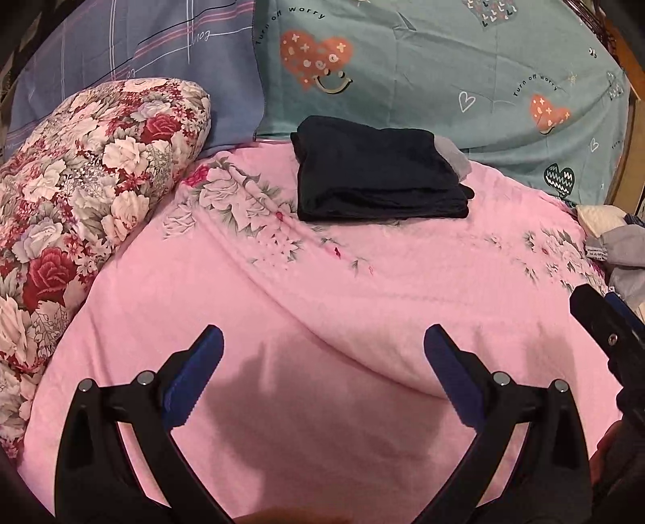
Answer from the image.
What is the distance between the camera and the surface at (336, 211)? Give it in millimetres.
293 millimetres.
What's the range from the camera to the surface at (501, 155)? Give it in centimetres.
45.0 centimetres.
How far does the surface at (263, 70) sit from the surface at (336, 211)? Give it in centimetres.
40.7 centimetres.
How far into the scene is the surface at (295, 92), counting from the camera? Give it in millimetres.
455 millimetres.
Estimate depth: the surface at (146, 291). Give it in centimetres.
21.8 centimetres.
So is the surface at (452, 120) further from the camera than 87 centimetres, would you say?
Nope.
